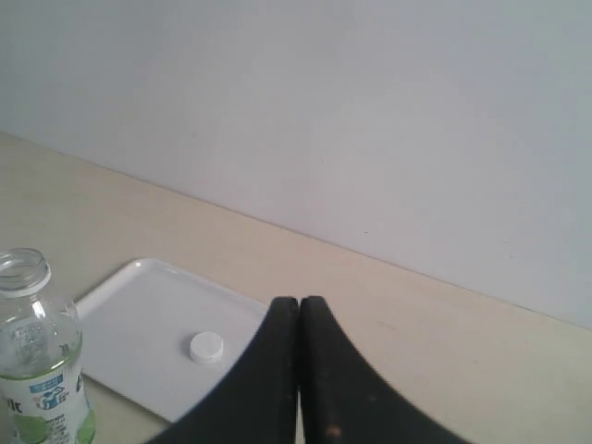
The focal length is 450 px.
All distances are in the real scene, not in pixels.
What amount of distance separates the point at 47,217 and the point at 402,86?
1.939ft

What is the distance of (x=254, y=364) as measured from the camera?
8.3cm

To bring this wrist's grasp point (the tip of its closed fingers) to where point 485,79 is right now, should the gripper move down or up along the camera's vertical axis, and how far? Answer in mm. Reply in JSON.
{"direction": "up", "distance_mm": 189}

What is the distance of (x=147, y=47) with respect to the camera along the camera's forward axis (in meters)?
0.747

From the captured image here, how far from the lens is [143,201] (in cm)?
82.7

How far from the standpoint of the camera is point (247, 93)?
71.3cm

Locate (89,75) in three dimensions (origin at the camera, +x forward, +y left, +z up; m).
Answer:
(0.824, 0.368, 0.230)

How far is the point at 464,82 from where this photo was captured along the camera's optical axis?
58.2 cm

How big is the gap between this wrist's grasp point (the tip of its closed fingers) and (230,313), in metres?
0.516

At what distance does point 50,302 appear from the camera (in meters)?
0.354

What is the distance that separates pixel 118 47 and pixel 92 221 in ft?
0.963

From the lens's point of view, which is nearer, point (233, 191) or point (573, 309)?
point (573, 309)

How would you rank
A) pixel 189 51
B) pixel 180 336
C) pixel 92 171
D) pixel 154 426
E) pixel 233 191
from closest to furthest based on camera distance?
pixel 154 426
pixel 180 336
pixel 189 51
pixel 233 191
pixel 92 171

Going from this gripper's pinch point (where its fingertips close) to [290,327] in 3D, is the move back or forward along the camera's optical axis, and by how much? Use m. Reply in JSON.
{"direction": "back", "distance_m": 0.023}

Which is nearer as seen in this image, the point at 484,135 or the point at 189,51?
the point at 484,135

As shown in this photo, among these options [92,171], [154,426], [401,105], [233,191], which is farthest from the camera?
[92,171]

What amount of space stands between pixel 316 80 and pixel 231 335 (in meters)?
0.372

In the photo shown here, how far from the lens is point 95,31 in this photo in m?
0.771

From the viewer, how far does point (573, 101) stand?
0.546 m

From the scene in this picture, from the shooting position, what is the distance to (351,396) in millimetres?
73

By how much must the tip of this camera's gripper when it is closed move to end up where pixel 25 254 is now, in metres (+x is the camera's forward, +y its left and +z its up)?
(0.220, 0.200, -0.004)

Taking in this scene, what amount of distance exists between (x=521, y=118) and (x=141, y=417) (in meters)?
0.559

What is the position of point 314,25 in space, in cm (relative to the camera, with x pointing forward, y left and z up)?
(62.2, -2.6, 24.2)

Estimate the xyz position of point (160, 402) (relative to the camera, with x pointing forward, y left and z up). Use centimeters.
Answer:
(48.9, 14.3, -21.2)

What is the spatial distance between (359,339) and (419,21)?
414 mm

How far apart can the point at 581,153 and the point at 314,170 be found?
0.361 m

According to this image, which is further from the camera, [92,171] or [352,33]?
[92,171]
